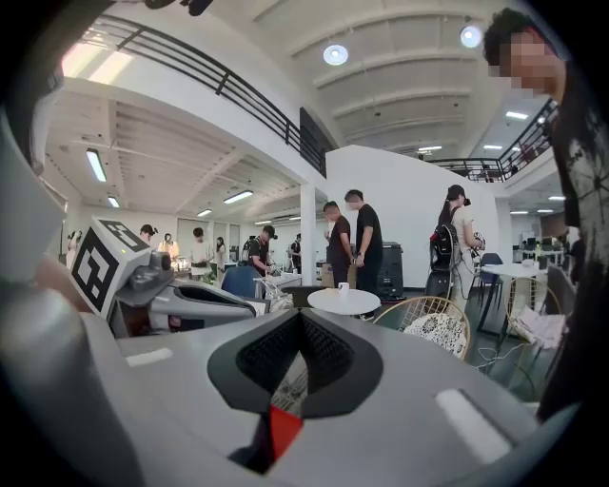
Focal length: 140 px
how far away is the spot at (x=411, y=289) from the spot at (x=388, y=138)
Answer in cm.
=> 620.1 centimetres or so.
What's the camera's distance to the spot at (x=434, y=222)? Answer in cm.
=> 229.0 centimetres from the camera.
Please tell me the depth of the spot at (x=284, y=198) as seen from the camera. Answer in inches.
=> Looks like 159.0 inches.
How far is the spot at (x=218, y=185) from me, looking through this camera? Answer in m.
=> 3.164 metres.
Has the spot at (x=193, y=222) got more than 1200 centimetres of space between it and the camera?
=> nope
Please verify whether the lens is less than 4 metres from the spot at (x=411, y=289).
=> yep
